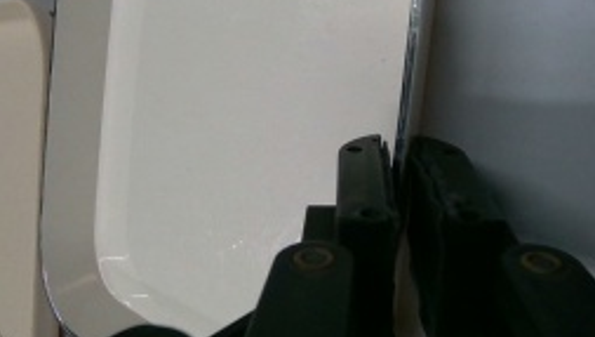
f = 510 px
[INFO] the point at x=224, y=126 camera range: 15.5 cm.
[INFO] the point at x=114, y=316 → the point at x=224, y=126 length: 8.7 cm.
[INFO] the point at x=431, y=133 depth (from camera): 9.4 cm.
[INFO] depth reading for the point at x=114, y=316: 19.2 cm.
[INFO] distance from camera to the point at x=229, y=161: 15.4 cm.
[INFO] camera range to the point at x=379, y=41: 11.6 cm.
